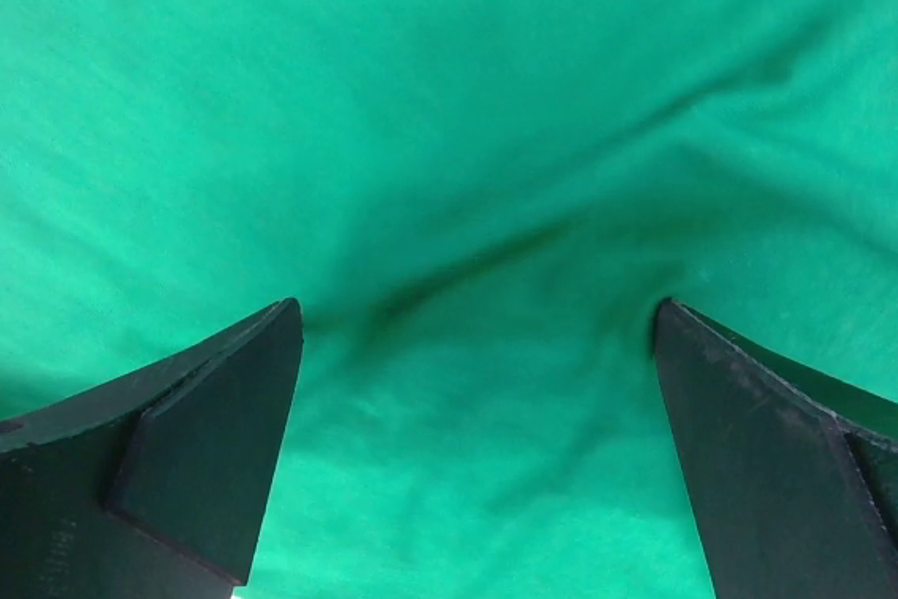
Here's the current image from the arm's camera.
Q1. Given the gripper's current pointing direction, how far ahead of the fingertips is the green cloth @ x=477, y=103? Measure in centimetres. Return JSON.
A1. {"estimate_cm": 4}

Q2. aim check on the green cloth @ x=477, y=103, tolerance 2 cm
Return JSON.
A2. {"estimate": false}

